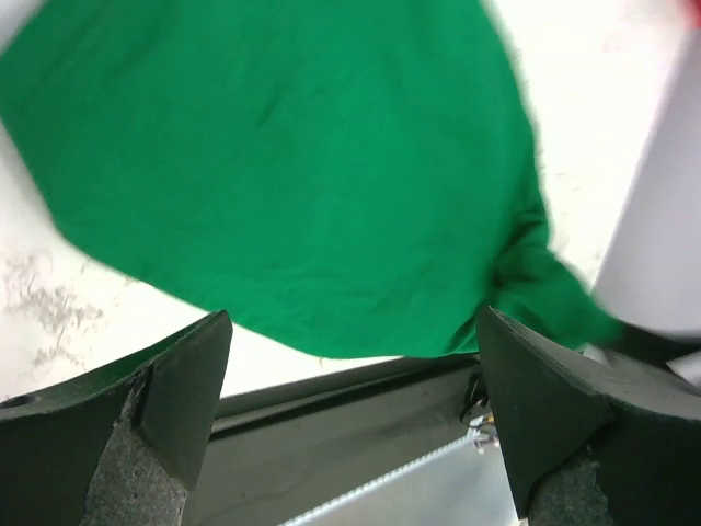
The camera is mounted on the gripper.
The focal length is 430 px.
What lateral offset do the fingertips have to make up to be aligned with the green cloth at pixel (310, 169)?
Left 3cm
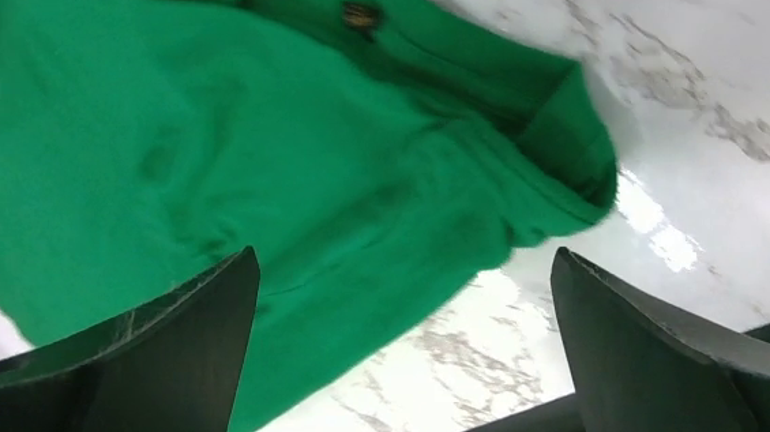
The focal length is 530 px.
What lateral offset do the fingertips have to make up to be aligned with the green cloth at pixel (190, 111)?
Left 11cm
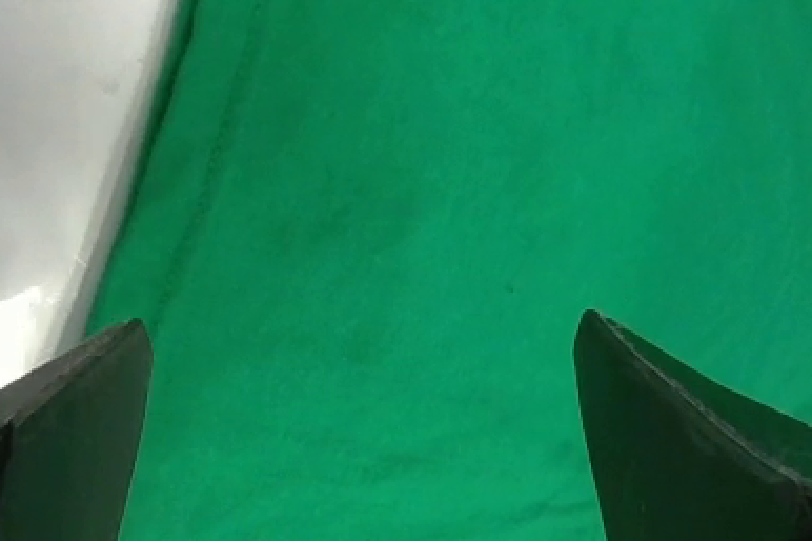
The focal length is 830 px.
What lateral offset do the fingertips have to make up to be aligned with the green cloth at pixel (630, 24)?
Right 8cm
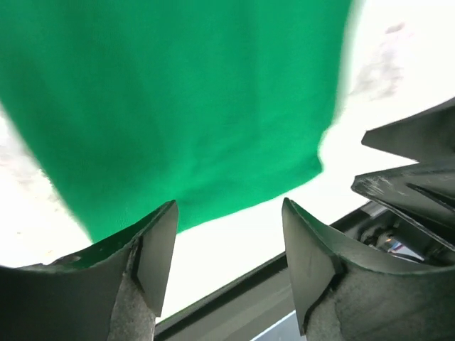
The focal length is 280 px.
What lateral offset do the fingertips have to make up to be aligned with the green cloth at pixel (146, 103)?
Left 5cm
